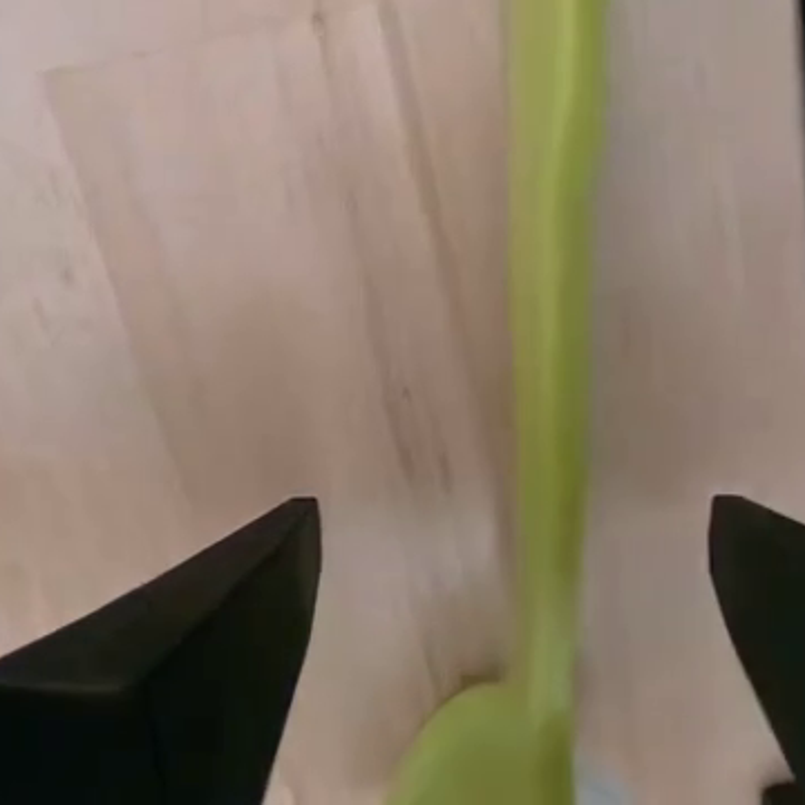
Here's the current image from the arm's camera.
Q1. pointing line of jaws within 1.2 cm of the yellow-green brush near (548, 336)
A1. no

